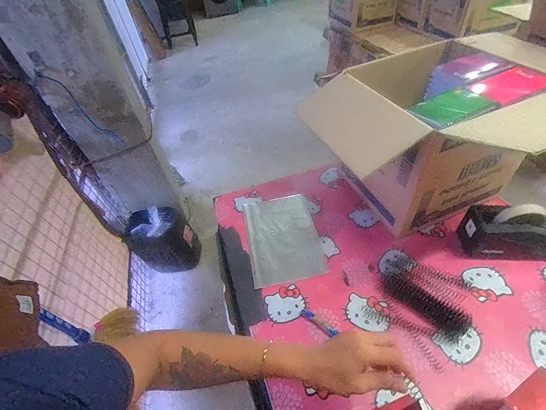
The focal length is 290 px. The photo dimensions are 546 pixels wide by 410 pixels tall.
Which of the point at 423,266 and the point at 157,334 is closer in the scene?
the point at 157,334

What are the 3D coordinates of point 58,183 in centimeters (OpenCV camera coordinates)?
(-82.0, -8.1, 110.5)

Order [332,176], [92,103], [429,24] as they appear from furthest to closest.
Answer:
[429,24], [92,103], [332,176]

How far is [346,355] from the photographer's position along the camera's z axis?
375 millimetres

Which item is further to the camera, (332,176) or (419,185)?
(332,176)

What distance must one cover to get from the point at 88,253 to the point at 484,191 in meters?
1.40

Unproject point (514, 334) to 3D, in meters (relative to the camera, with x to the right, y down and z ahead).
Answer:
(0.437, 0.235, 0.525)

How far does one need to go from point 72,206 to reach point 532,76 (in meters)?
1.48

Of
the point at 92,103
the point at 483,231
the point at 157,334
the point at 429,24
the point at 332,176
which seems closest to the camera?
the point at 157,334

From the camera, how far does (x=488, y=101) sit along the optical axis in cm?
52.6

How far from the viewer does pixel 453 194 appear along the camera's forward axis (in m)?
0.64

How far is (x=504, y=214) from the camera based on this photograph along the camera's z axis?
58.8 cm

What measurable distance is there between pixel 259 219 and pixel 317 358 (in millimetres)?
436

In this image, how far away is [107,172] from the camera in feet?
4.97

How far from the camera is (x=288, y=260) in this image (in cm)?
67.6

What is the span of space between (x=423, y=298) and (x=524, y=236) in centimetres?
24.4

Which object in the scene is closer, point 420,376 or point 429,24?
point 420,376

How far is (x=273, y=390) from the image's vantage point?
1.645 ft

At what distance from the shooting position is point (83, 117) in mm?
1291

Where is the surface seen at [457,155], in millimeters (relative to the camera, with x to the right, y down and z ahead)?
(341, -92, 536)

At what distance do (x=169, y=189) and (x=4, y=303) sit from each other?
115.3 cm

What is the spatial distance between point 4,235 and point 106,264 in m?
0.54

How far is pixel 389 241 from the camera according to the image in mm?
684
